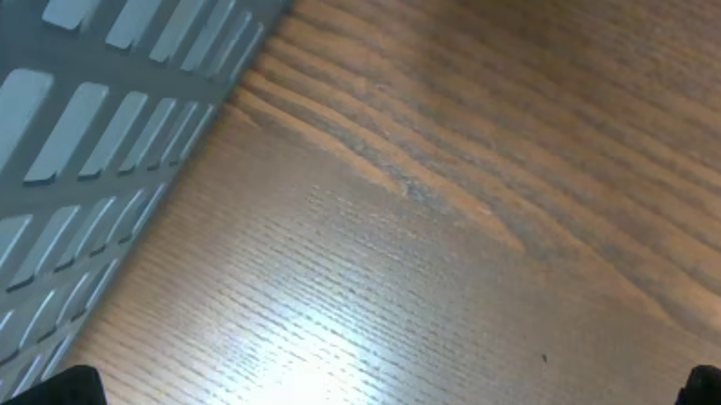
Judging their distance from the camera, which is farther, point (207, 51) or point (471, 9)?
point (471, 9)

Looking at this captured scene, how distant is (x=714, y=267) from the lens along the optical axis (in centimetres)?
25.7

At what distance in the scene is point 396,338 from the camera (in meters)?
0.277

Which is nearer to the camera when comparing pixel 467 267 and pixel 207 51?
pixel 207 51

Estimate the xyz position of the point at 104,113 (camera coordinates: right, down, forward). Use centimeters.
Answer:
(-7.4, -2.6, 17.2)

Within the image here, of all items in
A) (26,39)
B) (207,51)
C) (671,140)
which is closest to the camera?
(26,39)

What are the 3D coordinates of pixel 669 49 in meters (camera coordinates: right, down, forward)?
(0.138, -0.068, 0.256)

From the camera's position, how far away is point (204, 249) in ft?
0.946

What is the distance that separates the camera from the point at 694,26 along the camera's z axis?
0.833 ft

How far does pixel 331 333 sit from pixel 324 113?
10.4 centimetres

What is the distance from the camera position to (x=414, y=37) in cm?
27.1

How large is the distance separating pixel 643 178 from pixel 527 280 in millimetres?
69

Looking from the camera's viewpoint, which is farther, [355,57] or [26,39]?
[355,57]

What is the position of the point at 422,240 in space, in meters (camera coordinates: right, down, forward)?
(0.029, 0.018, 0.274)

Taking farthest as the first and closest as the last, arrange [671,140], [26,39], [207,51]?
[671,140], [207,51], [26,39]

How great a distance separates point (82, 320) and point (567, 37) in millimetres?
261

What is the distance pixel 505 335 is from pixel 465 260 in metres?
0.039

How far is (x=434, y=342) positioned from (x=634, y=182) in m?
0.117

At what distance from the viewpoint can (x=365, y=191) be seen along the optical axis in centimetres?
27.6

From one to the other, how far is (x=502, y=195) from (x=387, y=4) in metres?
0.103

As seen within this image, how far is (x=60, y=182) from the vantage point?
174mm

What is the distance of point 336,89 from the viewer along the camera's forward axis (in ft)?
0.907

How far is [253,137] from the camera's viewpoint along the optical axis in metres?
0.283
